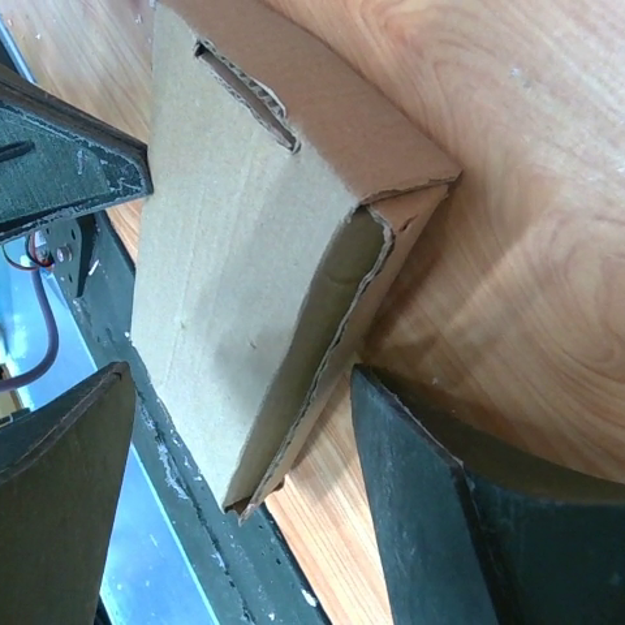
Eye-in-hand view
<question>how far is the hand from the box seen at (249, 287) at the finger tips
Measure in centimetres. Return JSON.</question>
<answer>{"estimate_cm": 3.1}</answer>
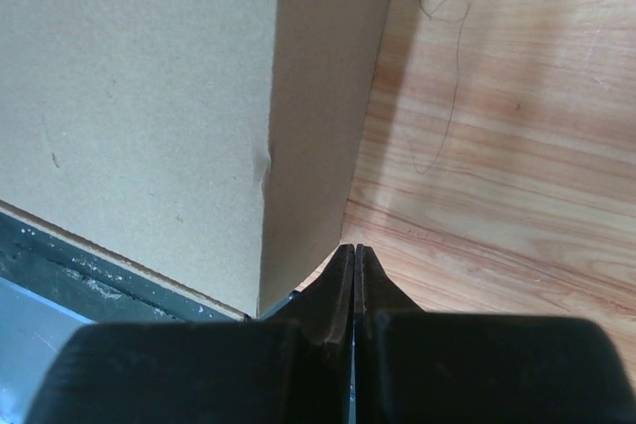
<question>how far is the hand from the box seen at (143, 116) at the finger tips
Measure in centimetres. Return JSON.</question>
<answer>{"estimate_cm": 8.2}</answer>
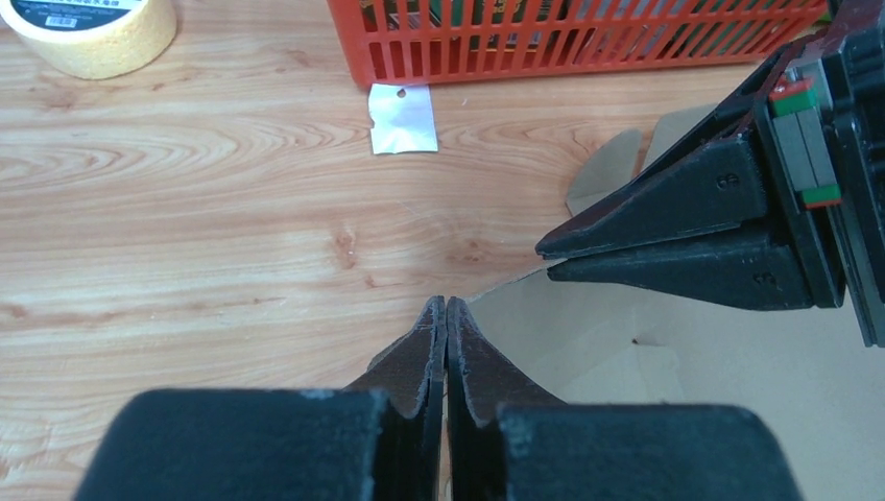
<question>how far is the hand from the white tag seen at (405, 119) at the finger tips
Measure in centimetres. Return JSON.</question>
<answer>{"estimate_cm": 24.8}</answer>
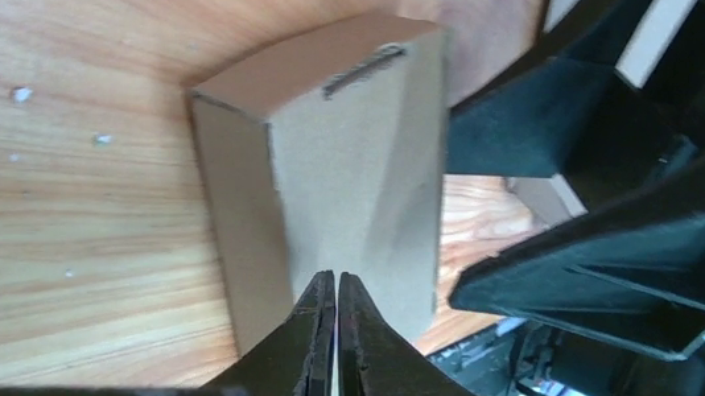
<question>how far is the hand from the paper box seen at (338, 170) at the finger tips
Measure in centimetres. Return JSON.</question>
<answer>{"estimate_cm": 3.0}</answer>
